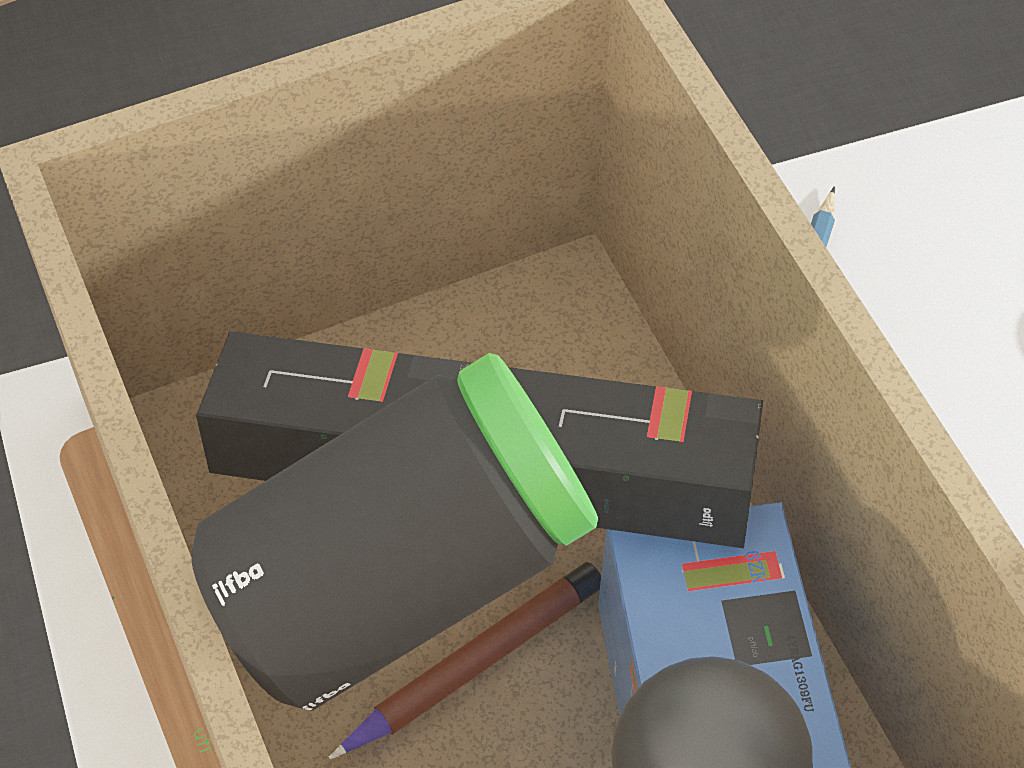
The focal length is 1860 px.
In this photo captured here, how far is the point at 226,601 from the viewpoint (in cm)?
57.6

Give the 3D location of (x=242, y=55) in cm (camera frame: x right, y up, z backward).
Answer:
(-27.8, 33.9, -191.9)

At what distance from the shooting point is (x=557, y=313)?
2.794 feet

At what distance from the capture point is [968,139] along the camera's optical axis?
2.993 feet

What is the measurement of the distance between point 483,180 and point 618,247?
79 mm

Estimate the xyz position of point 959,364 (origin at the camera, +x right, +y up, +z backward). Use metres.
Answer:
(0.202, 0.009, -0.842)

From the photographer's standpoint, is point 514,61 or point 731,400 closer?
point 731,400

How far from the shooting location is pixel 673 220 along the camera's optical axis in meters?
0.77

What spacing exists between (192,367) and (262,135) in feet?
0.47

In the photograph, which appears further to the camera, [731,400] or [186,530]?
[186,530]

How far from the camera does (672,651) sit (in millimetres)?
683

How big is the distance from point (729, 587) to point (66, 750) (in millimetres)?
959

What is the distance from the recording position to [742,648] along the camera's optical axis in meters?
0.68

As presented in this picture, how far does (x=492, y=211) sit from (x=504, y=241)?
26 mm

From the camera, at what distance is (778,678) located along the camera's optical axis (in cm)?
67.7

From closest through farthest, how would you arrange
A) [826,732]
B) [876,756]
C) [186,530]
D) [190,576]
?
[190,576], [826,732], [876,756], [186,530]

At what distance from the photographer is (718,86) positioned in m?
0.70
